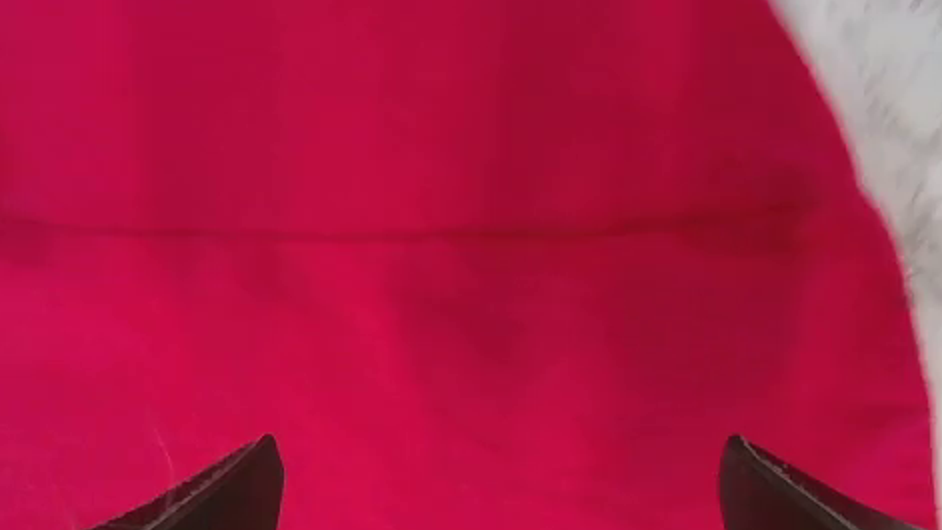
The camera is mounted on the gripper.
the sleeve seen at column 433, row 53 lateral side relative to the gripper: left
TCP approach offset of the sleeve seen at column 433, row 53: 3 inches
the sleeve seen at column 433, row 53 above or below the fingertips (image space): above
